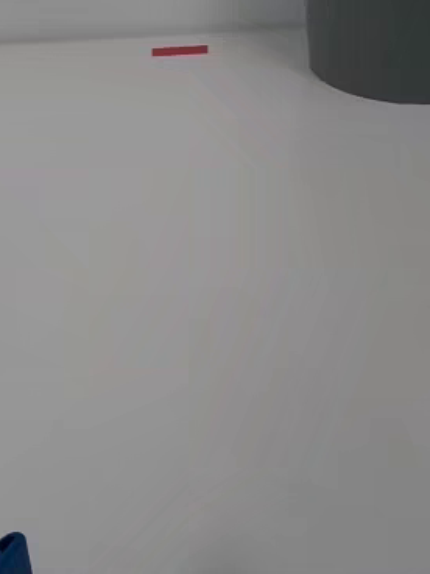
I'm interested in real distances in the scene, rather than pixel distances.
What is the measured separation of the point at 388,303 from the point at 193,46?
0.349 m

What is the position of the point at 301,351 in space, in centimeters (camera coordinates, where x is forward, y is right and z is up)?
(24.4, 3.5, -2.6)

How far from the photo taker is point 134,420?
222 mm

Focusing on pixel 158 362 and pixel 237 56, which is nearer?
pixel 158 362

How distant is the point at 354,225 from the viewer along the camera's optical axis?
313mm

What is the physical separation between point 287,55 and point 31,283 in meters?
0.316

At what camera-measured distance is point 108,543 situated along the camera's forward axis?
7.22 inches

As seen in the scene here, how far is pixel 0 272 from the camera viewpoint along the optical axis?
0.300 metres

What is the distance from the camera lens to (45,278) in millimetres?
294

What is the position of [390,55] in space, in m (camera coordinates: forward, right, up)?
(0.413, 0.115, 0.149)

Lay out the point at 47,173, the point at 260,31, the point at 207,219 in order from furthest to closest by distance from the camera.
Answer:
1. the point at 260,31
2. the point at 47,173
3. the point at 207,219

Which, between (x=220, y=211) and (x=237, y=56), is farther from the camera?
(x=237, y=56)

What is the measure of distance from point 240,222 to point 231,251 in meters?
0.027

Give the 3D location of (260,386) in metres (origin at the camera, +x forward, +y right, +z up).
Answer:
(0.231, 0.018, -0.038)

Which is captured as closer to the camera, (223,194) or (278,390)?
(278,390)

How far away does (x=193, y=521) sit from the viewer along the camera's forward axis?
0.187 metres

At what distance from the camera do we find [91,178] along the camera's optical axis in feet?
1.202

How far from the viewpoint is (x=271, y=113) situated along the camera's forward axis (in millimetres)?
426

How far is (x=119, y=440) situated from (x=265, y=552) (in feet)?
0.221

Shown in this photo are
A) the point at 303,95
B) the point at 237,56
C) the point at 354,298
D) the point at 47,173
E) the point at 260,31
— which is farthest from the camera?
the point at 260,31

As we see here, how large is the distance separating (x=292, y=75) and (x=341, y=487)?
0.360 m

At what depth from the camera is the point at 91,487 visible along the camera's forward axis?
200mm

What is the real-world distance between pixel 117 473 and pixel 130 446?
1.2 centimetres
